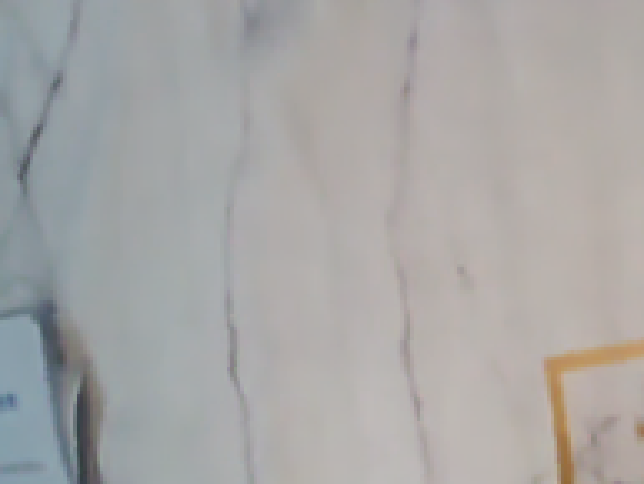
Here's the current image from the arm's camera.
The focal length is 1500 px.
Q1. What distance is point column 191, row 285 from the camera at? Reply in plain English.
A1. 58.3 cm or so.

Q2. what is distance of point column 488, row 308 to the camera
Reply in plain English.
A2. Point column 488, row 308 sits about 47.8 cm away.

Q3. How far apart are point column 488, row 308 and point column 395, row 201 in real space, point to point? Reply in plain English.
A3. They're about 5.2 cm apart.

